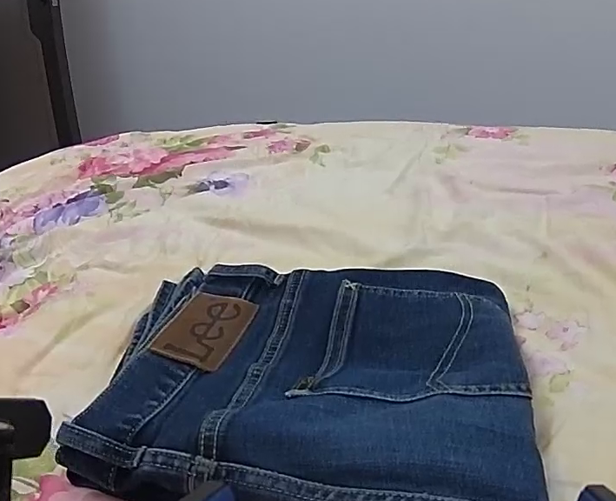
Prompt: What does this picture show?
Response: A folded pair of dark blue Lee jeans lies on a pale yellow floral cloth in front of a plain grey wall.

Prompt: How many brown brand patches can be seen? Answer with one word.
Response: One

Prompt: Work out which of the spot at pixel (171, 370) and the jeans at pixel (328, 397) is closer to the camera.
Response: jeans at pixel (328, 397)

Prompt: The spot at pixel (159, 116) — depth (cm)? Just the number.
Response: 244.0

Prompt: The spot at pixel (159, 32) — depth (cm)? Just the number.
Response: 229.9

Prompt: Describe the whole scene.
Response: A folded pair of blue denim jeans with a brown Lee patch rests on a pale yellow fabric printed with pink and purple flowers. Behind it is a plain grey wall, with a dark upright object at the upper left. Parts of dark objects, probably the gripper, show along the lower edges of the view.

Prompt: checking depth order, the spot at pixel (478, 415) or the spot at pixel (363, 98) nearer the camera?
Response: spot at pixel (478, 415)

